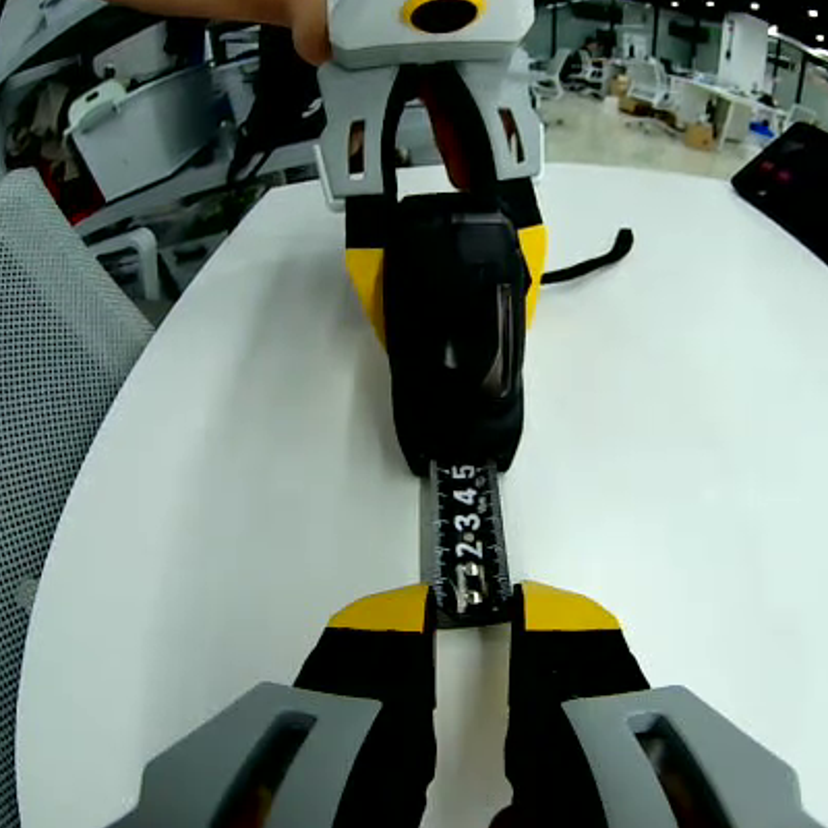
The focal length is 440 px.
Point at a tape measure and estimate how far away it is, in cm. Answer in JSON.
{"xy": [466, 574], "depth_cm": 11.7}
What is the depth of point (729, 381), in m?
0.199
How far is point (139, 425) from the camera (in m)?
0.176
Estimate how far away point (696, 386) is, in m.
0.196
